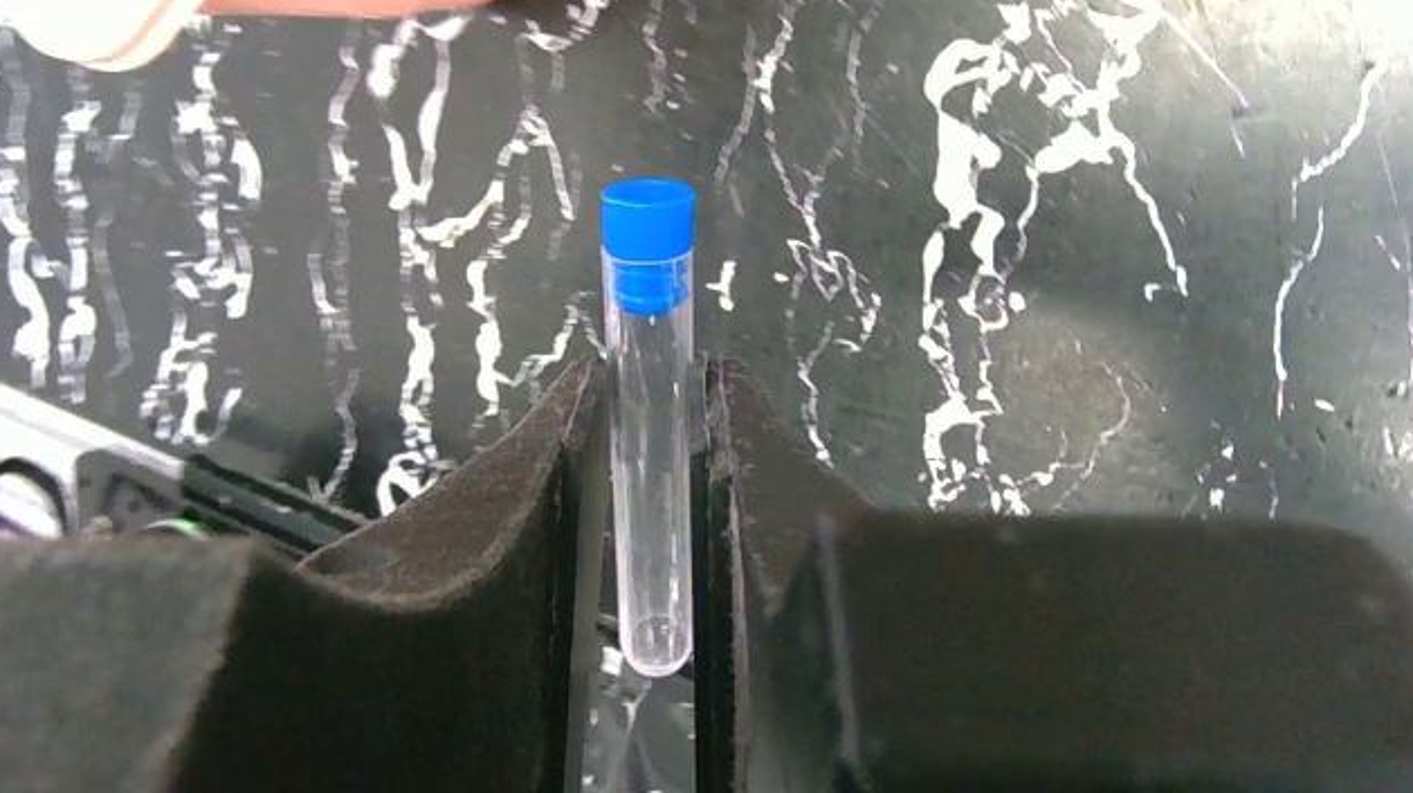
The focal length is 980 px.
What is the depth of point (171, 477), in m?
0.46
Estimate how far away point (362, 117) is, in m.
0.38
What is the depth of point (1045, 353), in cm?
27.4
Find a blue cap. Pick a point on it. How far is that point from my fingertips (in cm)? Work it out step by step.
Where the fingertips would meet: at (652, 376), depth ~ 14.9 cm
Blue cap: at (643, 203), depth ~ 13.3 cm
Forward = object depth - fingertip depth = 13.3 - 14.9 = -1.6 cm
Right of the fingertips ~ 0.0 cm
Down from the fingertips ~ -2.5 cm
Distance = sqrt(forward**2 + right**2 + down**2) = sqrt((-1.6)**2 + 0.0**2 + (-2.5)**2) = 3.0 cm
